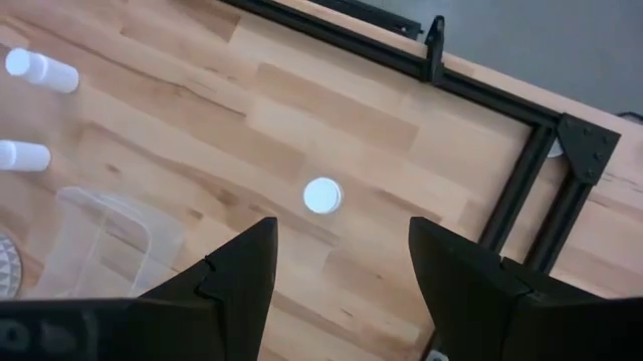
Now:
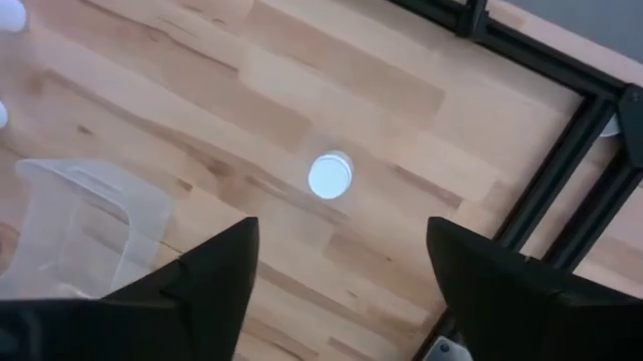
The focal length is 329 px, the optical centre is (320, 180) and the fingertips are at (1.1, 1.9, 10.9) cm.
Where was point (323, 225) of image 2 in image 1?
[318, 246]
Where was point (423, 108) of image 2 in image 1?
[401, 141]
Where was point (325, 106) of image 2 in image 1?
[318, 142]
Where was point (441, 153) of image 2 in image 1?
[419, 178]
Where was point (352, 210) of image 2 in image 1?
[343, 231]
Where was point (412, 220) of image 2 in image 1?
[398, 238]
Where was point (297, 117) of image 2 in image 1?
[294, 152]
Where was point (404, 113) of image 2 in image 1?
[385, 146]
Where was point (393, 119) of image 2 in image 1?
[376, 151]
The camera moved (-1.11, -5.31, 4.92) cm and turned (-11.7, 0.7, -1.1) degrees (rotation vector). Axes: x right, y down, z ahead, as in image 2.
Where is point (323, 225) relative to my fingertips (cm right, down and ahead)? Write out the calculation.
In image 1: (318, 246)
Lens distortion: small
Without the rotation = (318, 246) rotated by (11.7, -0.7, 1.1) degrees = (313, 178)
Parallax in y = 178 - 225 = -47 px
Pixels from centre = 178 - 180 = -2 px
Depth = (focal length · move down - pixels from centre · move ahead) / parallax = (329 · (-5.31) - (-2) · 4.92) / (-47) = (-1746.99 - (-9.84)) / (-47) = -1737.15 / (-47) = 37.0 cm
Right of the camera = (x - centre x) · depth / focal length = (323 - 320) · 37.0 / 329 = 0.3 cm
Down from the camera = (y - centre y) · depth / focal length = (225 - 180) · 37.0 / 329 = 5.1 cm
From the fingertips = (right, down, depth) - fingertips = (0.3, 5.1, 37.0) - (1.1, 1.9, 10.9) = (-0.8, 3.2, 26.1) cm
Between the fingers? no
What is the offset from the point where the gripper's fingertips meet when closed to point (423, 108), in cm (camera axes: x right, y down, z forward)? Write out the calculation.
In image 1: (401, 141)
Lens distortion: small
Without the rotation = (401, 141) rotated by (11.7, -0.7, 1.1) degrees = (402, 72)
Parallax in y = 72 - 108 = -36 px
Pixels from centre = 72 - 180 = -108 px
Depth = (focal length · move down - pixels from centre · move ahead) / parallax = (329 · (-5.31) - (-108) · 4.92) / (-36) = (-1746.99 - (-531.36)) / (-36) = -1215.63 / (-36) = 33.8 cm
Right of the camera = (x - centre x) · depth / focal length = (423 - 320) · 33.8 / 329 = 10.6 cm
Down from the camera = (y - centre y) · depth / focal length = (108 - 180) · 33.8 / 329 = -7.4 cm
From the fingertips = (right, down, depth) - fingertips = (10.6, -7.4, 33.8) - (1.1, 1.9, 10.9) = (9.5, -9.3, 22.9) cm
Between the fingers? no
